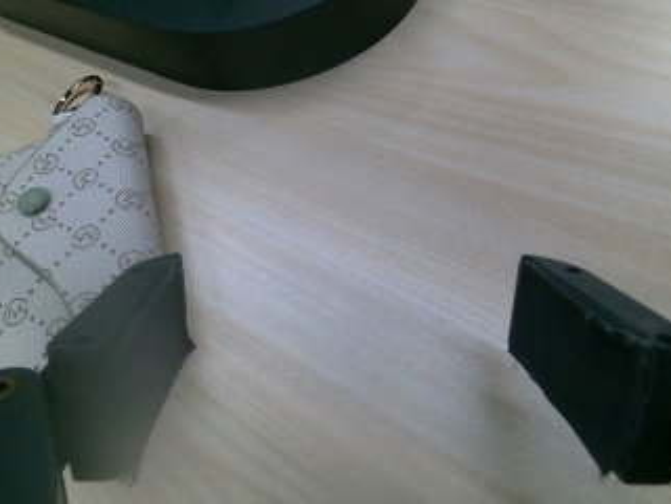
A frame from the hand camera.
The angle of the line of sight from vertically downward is 27 deg.
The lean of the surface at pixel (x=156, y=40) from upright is 2 deg.
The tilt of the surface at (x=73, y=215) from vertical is 82 deg.
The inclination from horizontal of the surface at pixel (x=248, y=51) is 88 deg.
